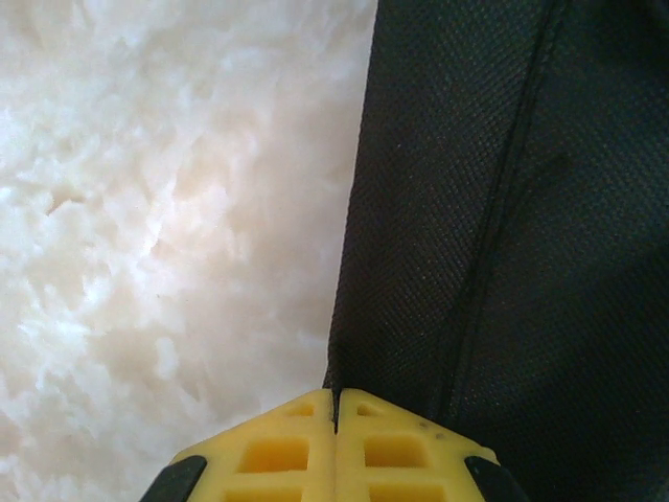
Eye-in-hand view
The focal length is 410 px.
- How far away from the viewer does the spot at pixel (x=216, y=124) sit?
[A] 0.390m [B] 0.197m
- [B] 0.197m
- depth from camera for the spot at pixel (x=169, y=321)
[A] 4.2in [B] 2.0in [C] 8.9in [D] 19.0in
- [C] 8.9in
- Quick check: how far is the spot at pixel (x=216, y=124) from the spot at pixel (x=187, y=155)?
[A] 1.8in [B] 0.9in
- [B] 0.9in
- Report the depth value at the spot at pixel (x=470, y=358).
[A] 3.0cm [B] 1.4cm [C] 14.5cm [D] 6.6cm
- [C] 14.5cm
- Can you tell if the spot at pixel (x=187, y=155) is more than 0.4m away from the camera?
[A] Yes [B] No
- [B] No
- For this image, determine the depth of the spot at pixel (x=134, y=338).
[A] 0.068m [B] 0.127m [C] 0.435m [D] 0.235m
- [D] 0.235m
